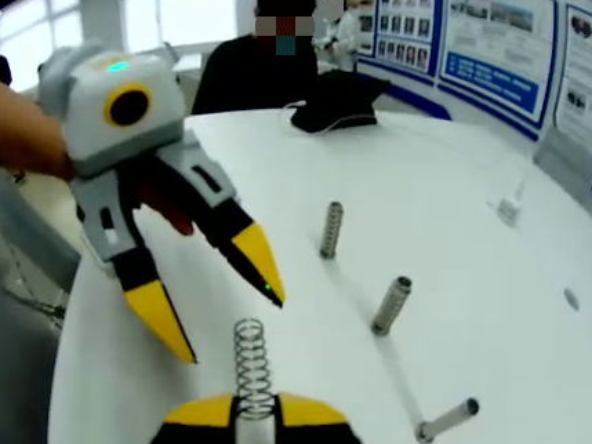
> I'd like to know how much farther point x=115, y=341 is than point x=249, y=430 from where the camera is.
a) 3.6 centimeters
b) 1.0 centimeters
c) 7.0 centimeters
d) 1.9 centimeters
a)
> Q: distance between point x=392, y=386 and point x=69, y=76?
a) 28.7 centimeters
b) 49.9 centimeters
c) 16.4 centimeters
d) 9.4 centimeters
a)
> In terms of distance from the camera, does point x=87, y=192 exceed point x=392, y=386?
a) Yes
b) No
b)
> distance from camera to point x=177, y=31?
a) 347.9 centimeters
b) 73.9 centimeters
c) 160.3 centimeters
d) 755.1 centimeters
a)
> Determine the additional camera distance of point x=345, y=324 over point x=69, y=76.
a) 16.6 centimeters
b) 10.8 centimeters
b)
> I want to know how far point x=177, y=31 is from point x=87, y=192.
a) 233.8 centimeters
b) 115.5 centimeters
c) 473.3 centimeters
d) 958.0 centimeters
c)
> What is the direct line distance between point x=115, y=341 and point x=345, y=324?
a) 18.5 centimeters
b) 45.4 centimeters
c) 28.9 centimeters
a)
